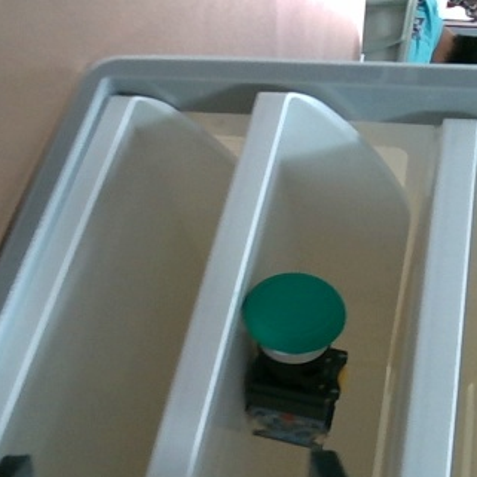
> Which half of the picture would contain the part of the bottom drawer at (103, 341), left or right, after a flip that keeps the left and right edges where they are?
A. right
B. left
B. left
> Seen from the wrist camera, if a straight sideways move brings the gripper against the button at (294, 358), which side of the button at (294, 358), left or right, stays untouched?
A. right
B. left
A. right
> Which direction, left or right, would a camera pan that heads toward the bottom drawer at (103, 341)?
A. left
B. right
A. left
